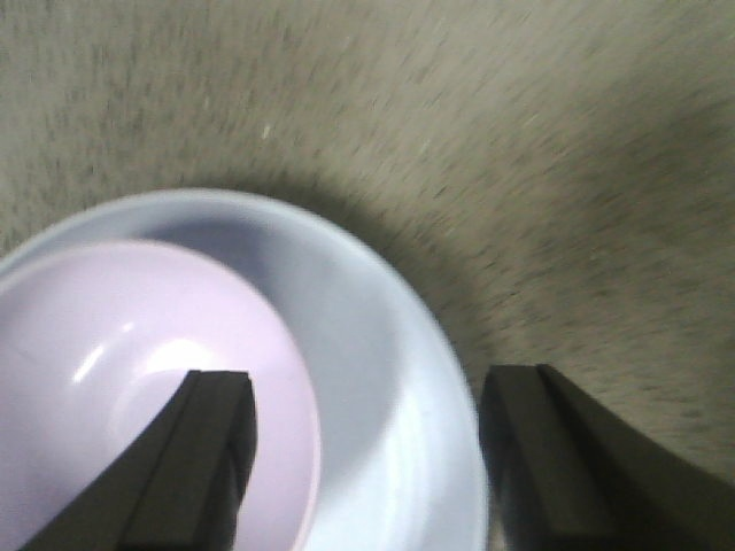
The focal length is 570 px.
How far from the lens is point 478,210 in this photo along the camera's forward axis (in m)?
0.248

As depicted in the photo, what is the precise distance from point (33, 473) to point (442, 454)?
5.92 inches

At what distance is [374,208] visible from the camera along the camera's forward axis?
0.249m

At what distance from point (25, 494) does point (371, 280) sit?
14.6 centimetres

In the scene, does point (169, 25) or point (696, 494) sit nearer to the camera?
point (696, 494)

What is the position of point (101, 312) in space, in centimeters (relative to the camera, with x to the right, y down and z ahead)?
(-9.8, 2.1, 21.0)

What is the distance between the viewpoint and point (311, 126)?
0.257 m

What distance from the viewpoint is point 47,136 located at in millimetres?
261

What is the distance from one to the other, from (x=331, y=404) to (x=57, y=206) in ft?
0.495

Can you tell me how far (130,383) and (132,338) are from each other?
0.018 metres

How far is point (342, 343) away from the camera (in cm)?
22.4

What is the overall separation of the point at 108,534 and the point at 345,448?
0.538ft

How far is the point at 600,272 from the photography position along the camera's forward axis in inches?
9.52

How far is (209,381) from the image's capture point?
0.101 metres

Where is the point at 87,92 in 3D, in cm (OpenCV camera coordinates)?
(-12.9, -7.6, 26.4)

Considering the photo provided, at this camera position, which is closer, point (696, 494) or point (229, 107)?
point (696, 494)

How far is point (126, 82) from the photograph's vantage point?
264mm

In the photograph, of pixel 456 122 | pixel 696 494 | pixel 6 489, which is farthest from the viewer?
pixel 456 122

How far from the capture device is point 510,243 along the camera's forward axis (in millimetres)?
245

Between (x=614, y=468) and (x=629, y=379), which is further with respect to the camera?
(x=629, y=379)

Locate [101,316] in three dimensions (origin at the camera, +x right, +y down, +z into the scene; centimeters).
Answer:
(-9.9, 2.2, 21.1)

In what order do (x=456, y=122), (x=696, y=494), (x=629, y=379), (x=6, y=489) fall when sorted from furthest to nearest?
(x=456, y=122)
(x=629, y=379)
(x=6, y=489)
(x=696, y=494)

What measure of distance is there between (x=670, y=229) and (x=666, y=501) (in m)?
0.205
